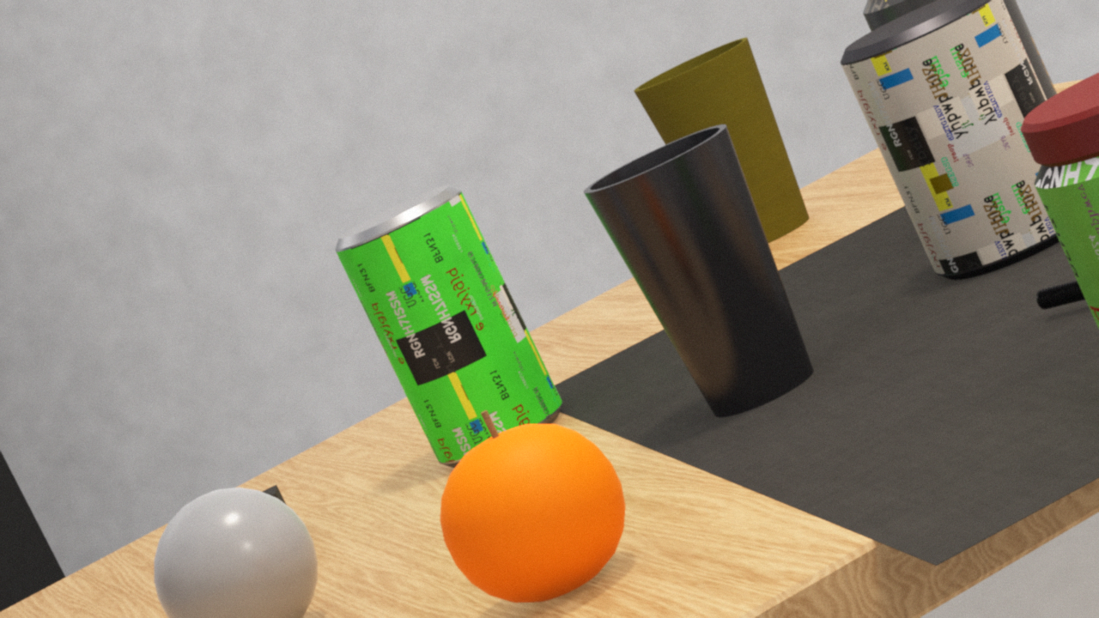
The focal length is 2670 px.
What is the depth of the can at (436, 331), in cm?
125.8
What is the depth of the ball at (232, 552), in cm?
107.5
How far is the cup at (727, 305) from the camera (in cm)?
117.1
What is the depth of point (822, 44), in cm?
360.8
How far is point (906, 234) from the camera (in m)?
1.31
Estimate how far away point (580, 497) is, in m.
0.92
